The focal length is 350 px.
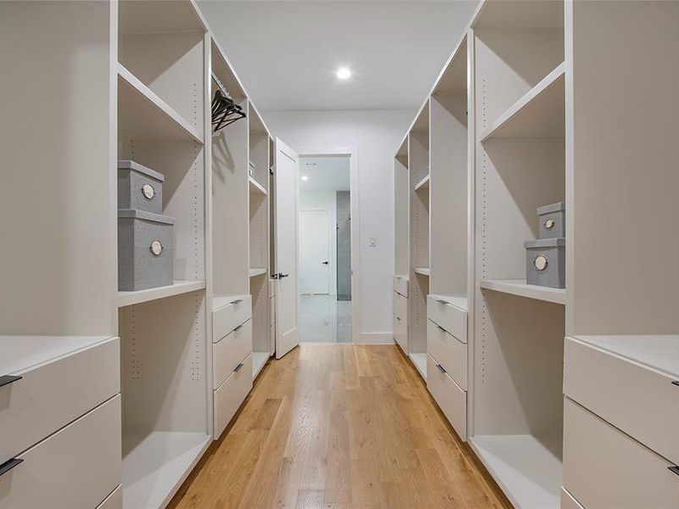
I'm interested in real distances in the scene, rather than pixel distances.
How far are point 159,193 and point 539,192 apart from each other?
5.40 feet

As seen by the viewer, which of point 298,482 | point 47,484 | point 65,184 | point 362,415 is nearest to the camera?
point 47,484

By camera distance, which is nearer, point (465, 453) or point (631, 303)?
point (631, 303)

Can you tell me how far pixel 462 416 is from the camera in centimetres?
168

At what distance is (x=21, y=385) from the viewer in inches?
26.4

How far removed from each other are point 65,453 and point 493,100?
1941 millimetres

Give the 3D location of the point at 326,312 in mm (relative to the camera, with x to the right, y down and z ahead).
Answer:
(-232, 1009, 6114)

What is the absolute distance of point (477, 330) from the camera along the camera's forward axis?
5.33 ft

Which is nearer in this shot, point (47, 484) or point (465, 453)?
point (47, 484)

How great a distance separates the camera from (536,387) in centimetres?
163

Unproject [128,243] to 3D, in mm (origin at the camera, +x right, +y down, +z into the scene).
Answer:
(-697, -38, 1154)

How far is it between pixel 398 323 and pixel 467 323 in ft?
6.41

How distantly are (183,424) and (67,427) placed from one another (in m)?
0.89

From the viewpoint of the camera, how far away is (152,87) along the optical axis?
1.57m

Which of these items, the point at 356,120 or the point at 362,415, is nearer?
the point at 362,415

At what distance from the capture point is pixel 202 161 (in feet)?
5.28

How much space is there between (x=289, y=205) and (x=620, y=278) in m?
2.77

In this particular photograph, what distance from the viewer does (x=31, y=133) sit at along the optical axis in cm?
91

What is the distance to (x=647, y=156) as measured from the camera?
924 millimetres

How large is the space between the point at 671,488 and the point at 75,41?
1677 millimetres

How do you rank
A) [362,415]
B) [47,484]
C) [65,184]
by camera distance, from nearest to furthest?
[47,484] → [65,184] → [362,415]

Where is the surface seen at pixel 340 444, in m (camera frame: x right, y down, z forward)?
(0.01, 0.92, 1.71)

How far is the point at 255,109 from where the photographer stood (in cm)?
256
